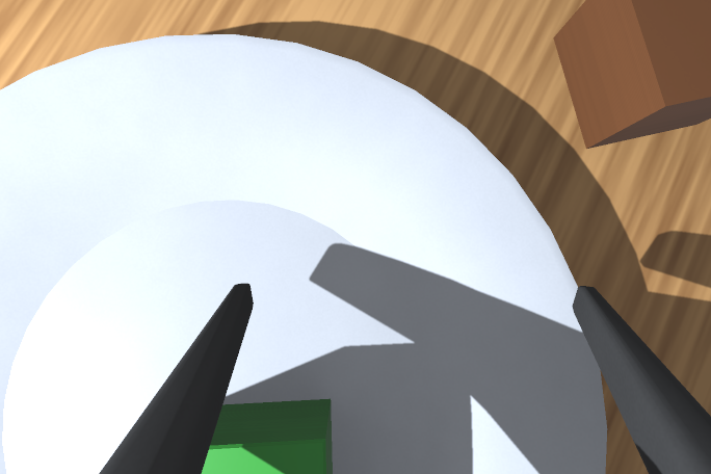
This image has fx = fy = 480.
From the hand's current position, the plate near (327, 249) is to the left.
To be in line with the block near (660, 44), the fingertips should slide seven centimetres to the right.
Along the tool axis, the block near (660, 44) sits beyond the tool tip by three centimetres.
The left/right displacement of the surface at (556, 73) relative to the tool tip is five centimetres to the right.
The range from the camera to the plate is sixteen centimetres.
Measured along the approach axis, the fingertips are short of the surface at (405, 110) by four centimetres.
